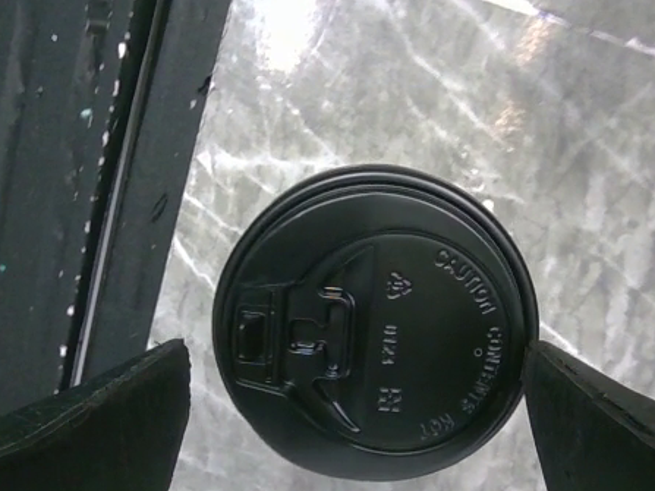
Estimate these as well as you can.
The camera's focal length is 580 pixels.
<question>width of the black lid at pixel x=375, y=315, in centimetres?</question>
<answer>About 8.6 centimetres.</answer>
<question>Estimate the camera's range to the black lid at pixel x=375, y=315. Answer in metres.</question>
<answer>About 0.145 metres.</answer>
